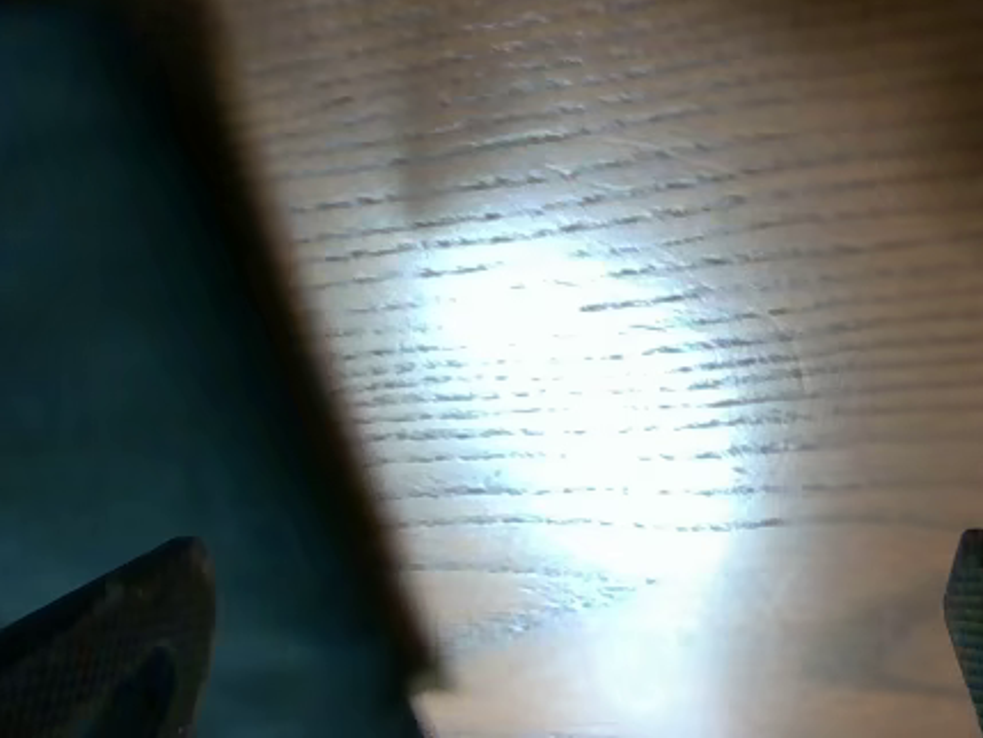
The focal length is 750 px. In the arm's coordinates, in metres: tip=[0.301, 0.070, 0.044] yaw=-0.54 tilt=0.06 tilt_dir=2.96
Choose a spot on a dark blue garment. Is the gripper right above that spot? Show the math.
Dark blue garment: at (69, 393)
Spot straight below the gripper: (593, 373)
Error right in the picture ≈ -0.099 m
Error up in the picture ≈ -0.001 m
Picture right, in the arm's axes = (cos(yaw), sin(yaw)) = (cos(-0.54), sin(-0.54)) = (0.858, -0.514)
Picture up, in the arm's axes = (-sin(yaw), cos(yaw)) = (0.514, 0.858)
Move = error right · picture right + error up · picture up = -0.099 · (0.858, -0.514) + (-0.001) · (0.514, 0.858) = (-0.085, 0.050) m
Target = tip + move = (0.301, 0.070) + (-0.085, 0.050) = (0.216, 0.120) m
Length of the move = √((-0.085)² + 0.050²) = 0.099 m
Lined up (within 0.02 m)? 0.099 ≥ 0.02, so no
